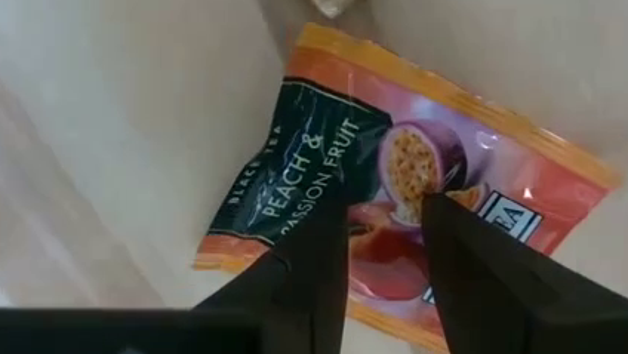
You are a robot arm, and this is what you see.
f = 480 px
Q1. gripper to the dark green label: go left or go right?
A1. left

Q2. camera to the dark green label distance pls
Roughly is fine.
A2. about 10 centimeters

